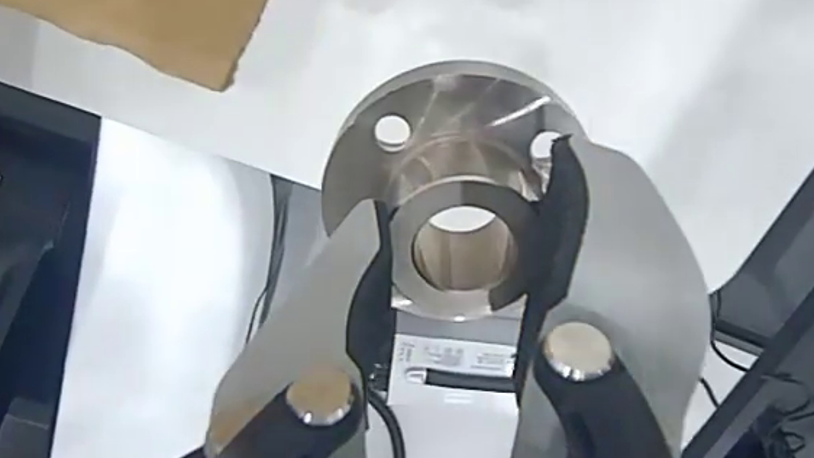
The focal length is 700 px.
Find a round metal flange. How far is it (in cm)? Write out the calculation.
Location: (452, 142)
Edges: (400, 303), (479, 63)
Size in the image = sqrt((479 - 400)^2 + (303 - 63)^2) = 253 px
Real size ≈ 4.7 cm
Distance from the camera = focal length * real size / size in the image = 700 * 4.7 / 253 = 13.0 cm
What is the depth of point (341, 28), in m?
0.262
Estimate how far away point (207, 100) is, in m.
0.278
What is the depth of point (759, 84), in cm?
27.0
